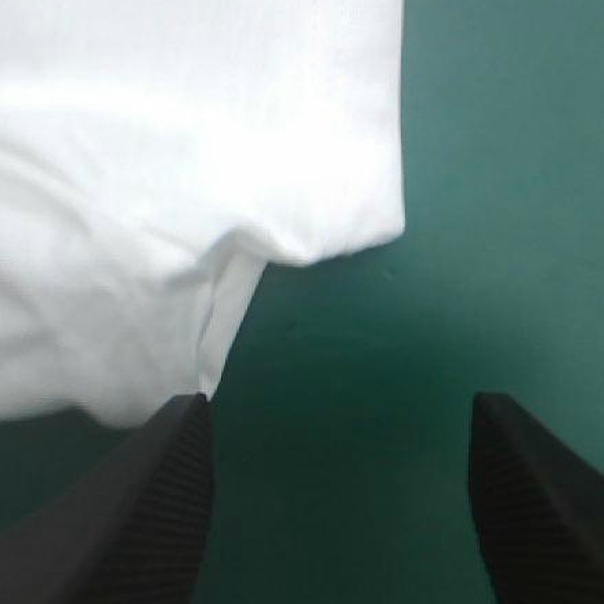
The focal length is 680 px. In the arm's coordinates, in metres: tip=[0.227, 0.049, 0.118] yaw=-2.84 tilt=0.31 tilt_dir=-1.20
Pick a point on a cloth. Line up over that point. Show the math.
Cloth: pixel (73, 275)
Spot straight below the gripper: (337, 384)
Offset right in the image ≈ -0.048 m
Offset up in the image ≈ 0.028 m
Image right, in the arm's axes = (cos(yaw), sin(yaw)) = (cos(-2.84), sin(-2.84)) = (-0.955, -0.297)
Image up, in the arm's axes = (-sin(yaw), cos(yaw)) = (0.297, -0.955)
Move = offset right × image right + offset up × image up = -0.048 × (-0.955, -0.297) + 0.028 × (0.297, -0.955) = (0.054, -0.012) m
New position = tip + move = (0.227, 0.049) + (0.054, -0.012) = (0.281, 0.037) m
Length of the move = √(0.054² + (-0.012)²) = 0.055 m
Lined up already (within 0.02 m)? 0.055 ≥ 0.02, so no
